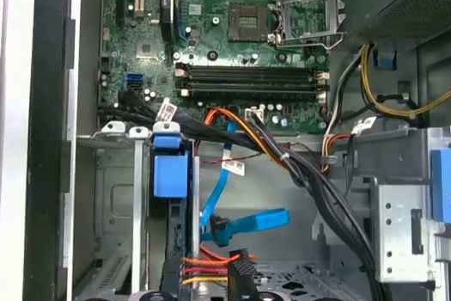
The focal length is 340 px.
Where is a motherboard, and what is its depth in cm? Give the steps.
Pixel: (224, 20)
Endpoints: (103, 26), (338, 34)
Span in the image = sqrt((338 - 103)**2 + (34 - 26)**2) = 235 px
Physical span ~ 24.4 cm
Distance = focal length * physical span / span in the image = 340 * 24.4 / 235 = 35.3 cm
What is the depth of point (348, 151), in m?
0.30
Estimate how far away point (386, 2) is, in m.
0.28
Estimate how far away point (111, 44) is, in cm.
36.5
